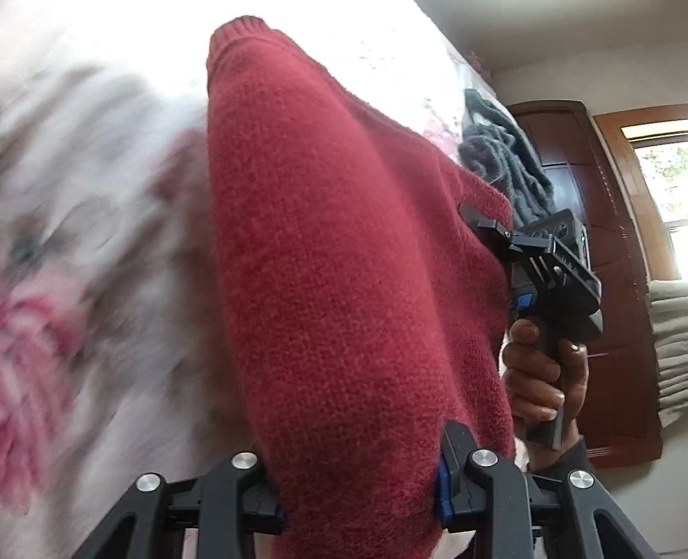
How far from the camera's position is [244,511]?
0.058 metres

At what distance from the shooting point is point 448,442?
79 millimetres

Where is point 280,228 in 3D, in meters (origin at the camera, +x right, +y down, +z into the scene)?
(-0.016, -0.013, 0.079)

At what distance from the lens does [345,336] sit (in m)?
0.075

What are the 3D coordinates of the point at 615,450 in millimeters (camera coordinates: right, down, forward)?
(1002, 607, 784)

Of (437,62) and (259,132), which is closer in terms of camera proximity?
(259,132)

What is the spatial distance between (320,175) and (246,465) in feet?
0.251

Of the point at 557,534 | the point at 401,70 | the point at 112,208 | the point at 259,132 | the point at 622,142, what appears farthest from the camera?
the point at 622,142

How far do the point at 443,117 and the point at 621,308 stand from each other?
100.7 cm

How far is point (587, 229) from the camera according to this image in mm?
1117

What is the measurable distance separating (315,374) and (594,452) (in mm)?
1354

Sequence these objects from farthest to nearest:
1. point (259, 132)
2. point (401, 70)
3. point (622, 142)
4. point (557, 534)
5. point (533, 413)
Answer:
point (622, 142)
point (401, 70)
point (533, 413)
point (259, 132)
point (557, 534)

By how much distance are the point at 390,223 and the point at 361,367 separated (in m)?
0.044

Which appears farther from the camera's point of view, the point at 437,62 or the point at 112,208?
the point at 437,62

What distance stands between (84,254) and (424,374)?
17.0 centimetres

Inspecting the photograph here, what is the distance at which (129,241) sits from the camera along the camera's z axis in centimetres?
15.7

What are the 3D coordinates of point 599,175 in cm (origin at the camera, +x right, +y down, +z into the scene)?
(118.0, -53.0, 115.7)

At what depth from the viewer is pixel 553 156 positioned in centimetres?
127.9

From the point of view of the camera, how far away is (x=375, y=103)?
0.482 metres

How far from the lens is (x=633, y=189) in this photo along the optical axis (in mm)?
1089

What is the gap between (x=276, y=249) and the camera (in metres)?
0.078

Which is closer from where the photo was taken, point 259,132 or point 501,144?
point 259,132

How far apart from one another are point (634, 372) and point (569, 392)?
114.1 centimetres
